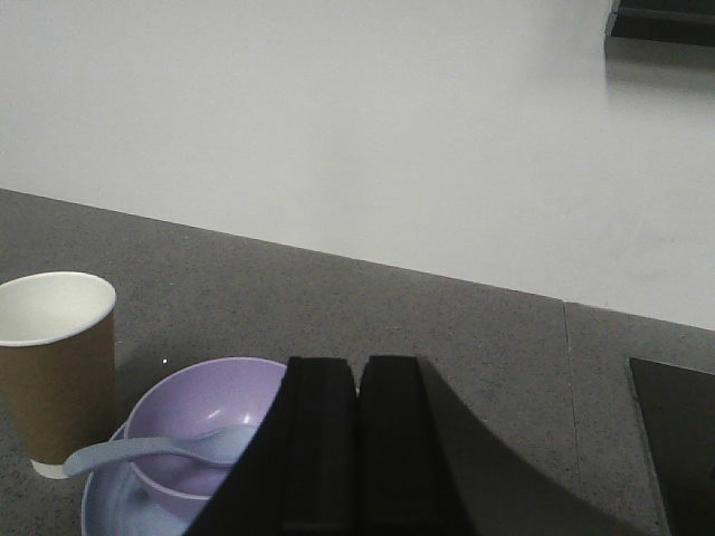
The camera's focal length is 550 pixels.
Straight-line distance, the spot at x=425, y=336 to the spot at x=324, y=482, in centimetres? 52.8 cm
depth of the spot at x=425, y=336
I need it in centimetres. 59.6 cm
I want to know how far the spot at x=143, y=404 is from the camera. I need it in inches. 15.6 in
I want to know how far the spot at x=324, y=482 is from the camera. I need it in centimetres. 7.6 cm
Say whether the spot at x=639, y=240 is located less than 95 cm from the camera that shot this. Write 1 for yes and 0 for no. 1
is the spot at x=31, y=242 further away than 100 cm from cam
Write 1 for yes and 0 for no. 0
